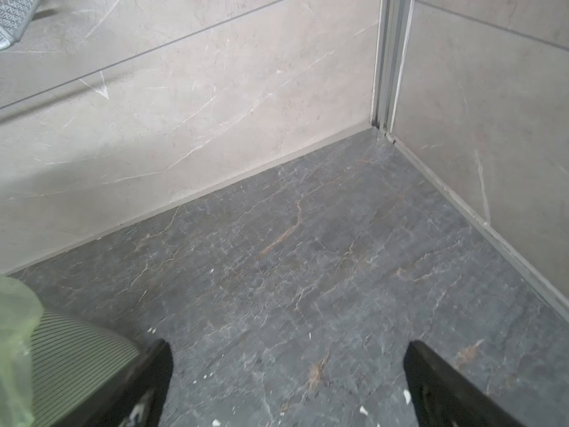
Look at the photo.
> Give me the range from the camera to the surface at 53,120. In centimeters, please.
About 34.8 centimeters
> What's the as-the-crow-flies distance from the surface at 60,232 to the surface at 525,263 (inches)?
About 29.7 inches
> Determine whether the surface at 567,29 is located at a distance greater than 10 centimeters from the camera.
Yes
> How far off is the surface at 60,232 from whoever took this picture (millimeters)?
About 472 millimeters
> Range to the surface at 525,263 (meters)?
About 0.291 meters
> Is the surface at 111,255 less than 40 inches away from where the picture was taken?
Yes
